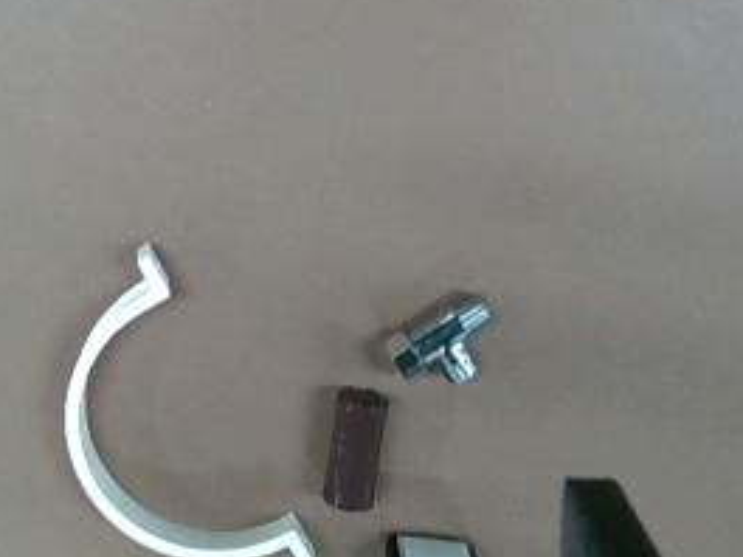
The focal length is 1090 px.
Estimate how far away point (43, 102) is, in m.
0.58
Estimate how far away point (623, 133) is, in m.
0.60
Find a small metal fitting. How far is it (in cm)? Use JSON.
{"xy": [434, 338], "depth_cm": 59.1}
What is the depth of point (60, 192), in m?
0.59
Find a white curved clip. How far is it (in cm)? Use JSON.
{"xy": [192, 544], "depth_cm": 60.2}
